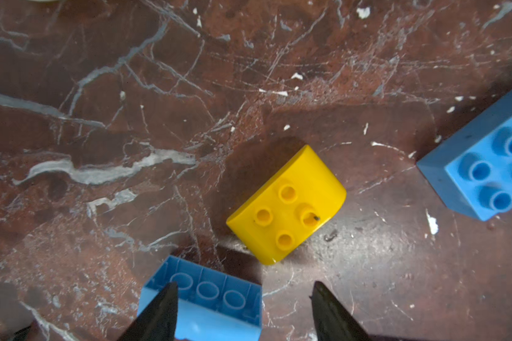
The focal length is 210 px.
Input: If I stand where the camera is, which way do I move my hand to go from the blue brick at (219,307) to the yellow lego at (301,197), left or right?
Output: right
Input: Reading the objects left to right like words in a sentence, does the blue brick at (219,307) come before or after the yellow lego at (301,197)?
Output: before
